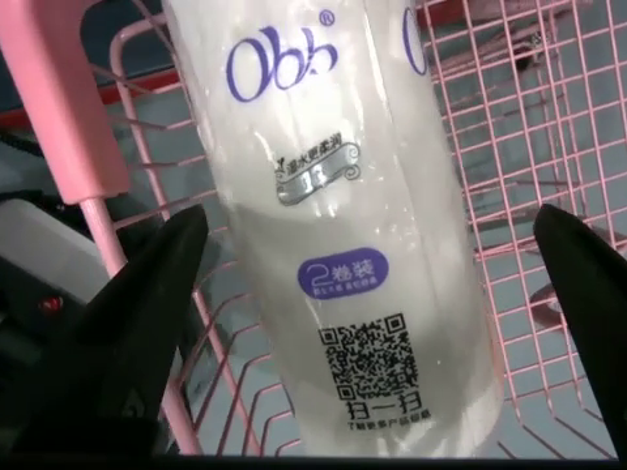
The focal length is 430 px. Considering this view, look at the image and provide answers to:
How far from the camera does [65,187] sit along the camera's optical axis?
145mm

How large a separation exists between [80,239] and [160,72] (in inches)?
12.34

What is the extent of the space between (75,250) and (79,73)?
567mm

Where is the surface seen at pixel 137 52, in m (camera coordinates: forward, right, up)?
(0.729, -0.292, 0.304)

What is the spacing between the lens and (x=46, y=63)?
14.1 centimetres

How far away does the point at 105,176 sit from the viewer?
0.503ft

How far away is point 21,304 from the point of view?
0.68 m

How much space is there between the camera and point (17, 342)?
704 millimetres

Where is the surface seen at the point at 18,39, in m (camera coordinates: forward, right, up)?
(0.139, -0.092, 0.061)

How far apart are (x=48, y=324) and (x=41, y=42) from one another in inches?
25.91

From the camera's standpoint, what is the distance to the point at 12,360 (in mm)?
711

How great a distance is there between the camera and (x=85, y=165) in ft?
0.48

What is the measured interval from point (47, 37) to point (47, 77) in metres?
0.01

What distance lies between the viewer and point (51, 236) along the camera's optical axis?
25.34 inches

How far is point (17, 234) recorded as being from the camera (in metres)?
0.65

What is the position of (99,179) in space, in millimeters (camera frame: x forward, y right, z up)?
(150, -73, 19)
